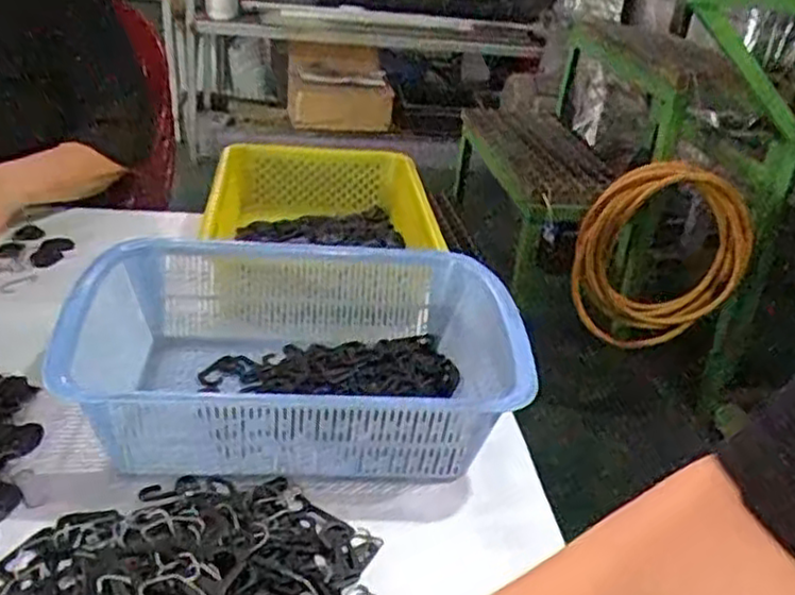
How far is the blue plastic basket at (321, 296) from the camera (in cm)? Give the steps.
Edge pixels: (43, 361), (538, 373)
Real size ≈ 42.3 cm
Size in the image = √((538 − 43)² + (373 − 361)²) = 495 px
Focal length ≈ 770 px
Depth = focal length × real size ÷ size in the image = 770 × 42.3 ÷ 495 = 65.8 cm
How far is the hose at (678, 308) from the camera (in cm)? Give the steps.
Edge pixels: (659, 161), (659, 344)
Real size ≈ 39.6 cm
Size in the image = 344 − 161 = 183 px
Depth = focal length × real size ÷ size in the image = 770 × 39.6 ÷ 183 = 166.6 cm
